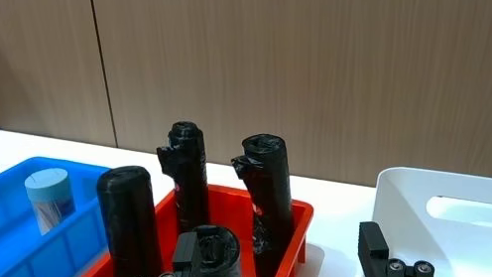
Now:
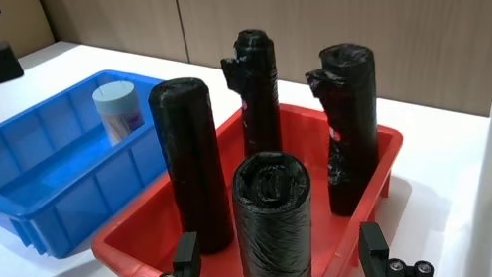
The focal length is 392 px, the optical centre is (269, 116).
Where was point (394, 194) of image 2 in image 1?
[310, 259]
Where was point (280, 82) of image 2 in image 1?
[208, 166]
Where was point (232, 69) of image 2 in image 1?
[166, 155]
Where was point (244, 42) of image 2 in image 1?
[177, 132]
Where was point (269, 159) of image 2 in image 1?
[207, 230]
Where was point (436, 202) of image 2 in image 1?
[345, 263]
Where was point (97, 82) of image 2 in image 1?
[27, 170]
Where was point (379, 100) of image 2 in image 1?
[293, 178]
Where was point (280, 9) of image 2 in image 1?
[205, 100]
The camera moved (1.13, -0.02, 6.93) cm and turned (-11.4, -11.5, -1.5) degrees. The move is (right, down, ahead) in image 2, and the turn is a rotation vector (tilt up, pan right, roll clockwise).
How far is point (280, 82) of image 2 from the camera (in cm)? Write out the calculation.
Match in image 1: (208, 166)
Lens distortion: small
With the camera's turn undone = (208, 166) rotated by (11.4, 11.5, 1.5) degrees = (287, 87)
Disparity in x = 287 - 280 = 7 px, too small to triangulate
Depth by eye ≈ 64.6 cm
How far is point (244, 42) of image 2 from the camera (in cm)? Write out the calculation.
Match in image 1: (177, 132)
Lens distortion: small
With the camera's turn undone = (177, 132) rotated by (11.4, 11.5, 1.5) degrees = (258, 52)
Disparity in x = 258 - 244 = 14 px
Pixels from centre = 258 - 269 = -11 px
Depth = (focal length * move right - pixels from centre * move ahead) / disparity = (392 * 1.13 - (-11) * 6.93) / 14 = (442.96 - (-76.23)) / 14 = 519.19 / 14 = 37.1 cm
